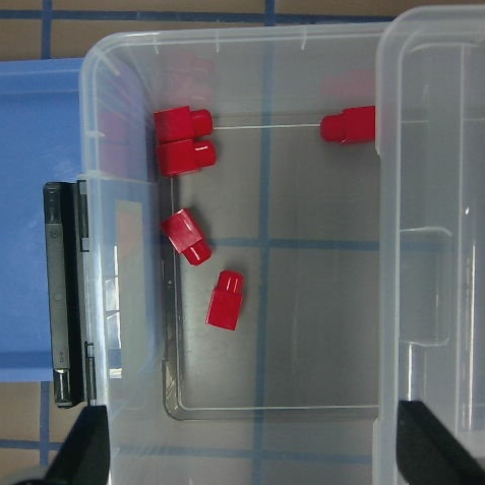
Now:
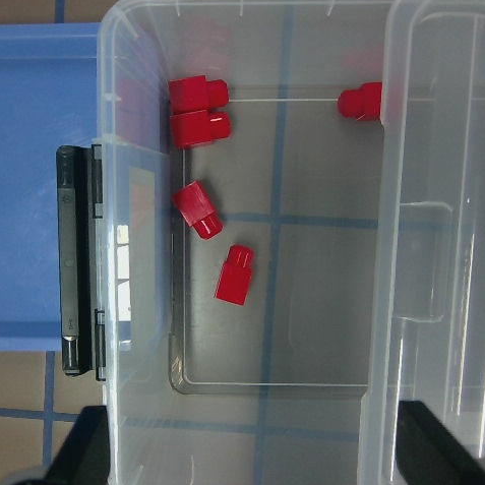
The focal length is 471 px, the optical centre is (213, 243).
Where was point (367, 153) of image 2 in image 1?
[352, 175]
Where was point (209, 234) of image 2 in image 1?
[199, 260]
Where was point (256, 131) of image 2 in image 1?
[242, 157]
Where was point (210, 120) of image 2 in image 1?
[196, 149]
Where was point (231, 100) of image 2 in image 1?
[216, 128]
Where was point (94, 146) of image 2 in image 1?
[79, 182]
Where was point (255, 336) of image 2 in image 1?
[248, 359]
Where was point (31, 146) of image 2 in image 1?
[21, 179]
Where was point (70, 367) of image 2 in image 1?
[62, 399]
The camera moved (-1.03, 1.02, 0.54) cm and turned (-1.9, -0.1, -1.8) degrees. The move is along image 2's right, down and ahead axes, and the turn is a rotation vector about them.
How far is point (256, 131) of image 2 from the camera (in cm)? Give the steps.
Same point in image 1: (242, 157)
Lens distortion: small
Without the rotation = (242, 157) rotated by (1.9, 0.1, 1.8) degrees = (246, 142)
Disparity in y = 142 - 131 = 11 px
Pixels from centre = 142 - 243 = -101 px
Depth = (focal length · move down - pixels from centre · move ahead) / disparity = (471 · 1.02 - (-101) · 0.54) / 11 = (480.42 - (-54.54)) / 11 = 534.96 / 11 = 48.6 cm
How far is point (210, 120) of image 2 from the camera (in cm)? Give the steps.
Same point in image 1: (196, 149)
Lens distortion: small
Without the rotation = (196, 149) rotated by (1.9, 0.1, 1.8) degrees = (200, 132)
Disparity in y = 132 - 120 = 12 px
Pixels from centre = 132 - 243 = -111 px
Depth = (focal length · move down - pixels from centre · move ahead) / disparity = (471 · 1.02 - (-111) · 0.54) / 12 = (480.42 - (-59.94)) / 12 = 540.36 / 12 = 45.0 cm
